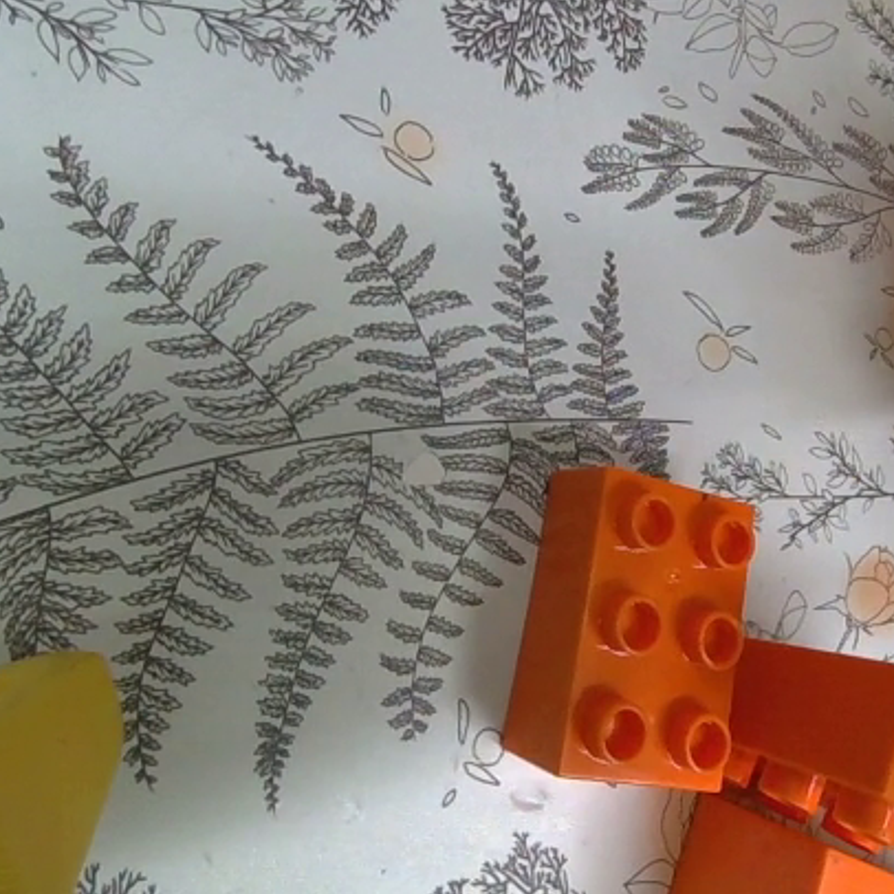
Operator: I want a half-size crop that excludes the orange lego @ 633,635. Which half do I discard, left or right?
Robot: right
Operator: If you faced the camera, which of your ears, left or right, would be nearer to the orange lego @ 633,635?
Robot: left
